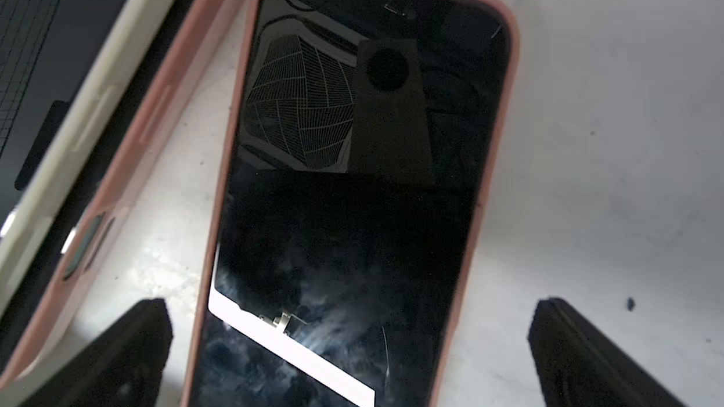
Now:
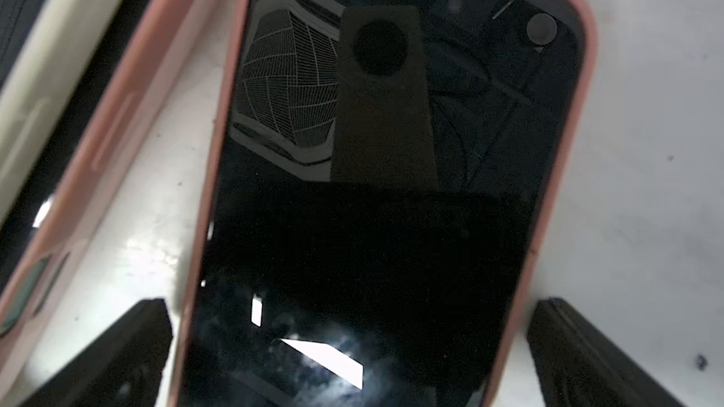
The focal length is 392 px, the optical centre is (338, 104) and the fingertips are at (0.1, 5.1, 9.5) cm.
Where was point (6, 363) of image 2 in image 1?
[66, 304]
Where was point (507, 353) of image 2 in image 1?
[467, 295]
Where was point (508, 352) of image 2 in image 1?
[468, 293]
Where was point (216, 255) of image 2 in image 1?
[231, 226]
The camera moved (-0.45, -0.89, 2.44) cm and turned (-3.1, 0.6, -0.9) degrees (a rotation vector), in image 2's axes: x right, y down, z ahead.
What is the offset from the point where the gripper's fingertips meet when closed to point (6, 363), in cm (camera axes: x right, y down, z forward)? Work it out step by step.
Match in image 1: (66, 304)
Lens distortion: small
Without the rotation = (66, 304) rotated by (3.1, -0.6, 0.9) degrees = (64, 275)
Disparity in y = 275 - 363 = -88 px
Pixels from centre = 275 - 104 = 171 px
Depth = (focal length × move down - pixels from centre × move ahead) / disparity = (392 × (-0.89) - 171 × 2.44) / (-88) = (-348.88 - 417.24) / (-88) = -766.12 / (-88) = 8.7 cm
Right of the camera ≈ -7.4 cm
Down from the camera ≈ 5.4 cm
From the fingertips = (right, down, depth) - fingertips = (-7.4, 5.4, 8.7) - (0.1, 5.1, 9.5) = (-7.5, 0.3, -0.8) cm
Between the fingers? no
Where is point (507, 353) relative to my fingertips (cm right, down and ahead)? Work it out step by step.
Match in image 1: (467, 295)
Lens distortion: small
Without the rotation = (467, 295) rotated by (3.1, -0.6, 0.9) degrees = (457, 271)
Disparity in y = 271 - 353 = -82 px
Pixels from centre = 271 - 104 = 167 px
Depth = (focal length × move down - pixels from centre × move ahead) / disparity = (392 × (-0.89) - 167 × 2.44) / (-82) = (-348.88 - 407.48) / (-82) = -756.36 / (-82) = 9.2 cm
Right of the camera ≈ 4.0 cm
Down from the camera ≈ 5.5 cm
From the fingertips = (right, down, depth) - fingertips = (4.0, 5.5, 9.2) - (0.1, 5.1, 9.5) = (3.9, 0.4, -0.3) cm
Between the fingers? maybe
